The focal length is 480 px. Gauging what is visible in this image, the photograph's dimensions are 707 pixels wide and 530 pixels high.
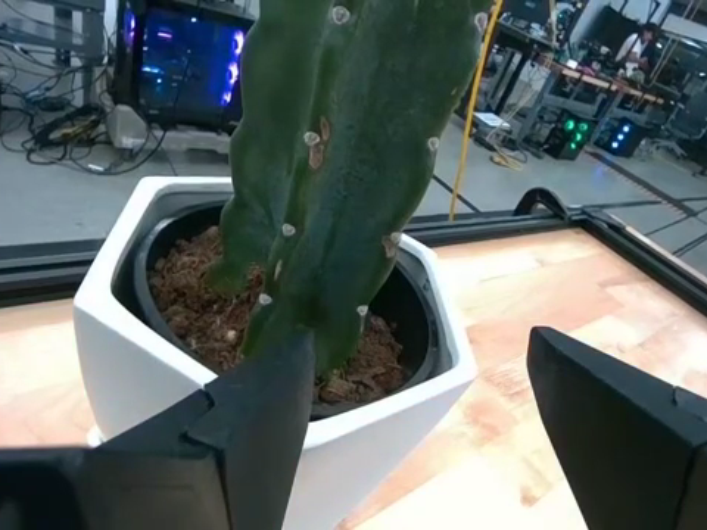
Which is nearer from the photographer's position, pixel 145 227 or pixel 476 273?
pixel 145 227

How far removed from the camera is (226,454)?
2.38 inches

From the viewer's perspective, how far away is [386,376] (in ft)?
0.603

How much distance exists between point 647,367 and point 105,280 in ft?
1.673

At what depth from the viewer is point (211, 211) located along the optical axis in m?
0.205

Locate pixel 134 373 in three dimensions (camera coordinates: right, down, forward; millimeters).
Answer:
(-62, 31, 140)

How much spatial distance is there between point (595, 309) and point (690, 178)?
5.330m

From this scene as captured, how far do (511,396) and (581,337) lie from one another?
155 millimetres

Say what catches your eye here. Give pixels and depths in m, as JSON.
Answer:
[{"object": "white pot", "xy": [364, 451], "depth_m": 0.152}]

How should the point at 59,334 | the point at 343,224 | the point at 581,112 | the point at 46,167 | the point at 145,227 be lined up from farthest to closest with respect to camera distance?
the point at 581,112 → the point at 46,167 → the point at 59,334 → the point at 145,227 → the point at 343,224

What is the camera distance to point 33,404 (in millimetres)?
253

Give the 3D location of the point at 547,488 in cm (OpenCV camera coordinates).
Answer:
(13.0, 14.9, 30.8)

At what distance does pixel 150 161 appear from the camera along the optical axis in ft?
7.241

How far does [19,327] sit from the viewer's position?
287 mm

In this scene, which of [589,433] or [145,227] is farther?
[145,227]

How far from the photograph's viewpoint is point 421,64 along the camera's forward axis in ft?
0.368

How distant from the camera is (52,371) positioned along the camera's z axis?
27.1 centimetres

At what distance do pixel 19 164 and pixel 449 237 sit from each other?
1972mm
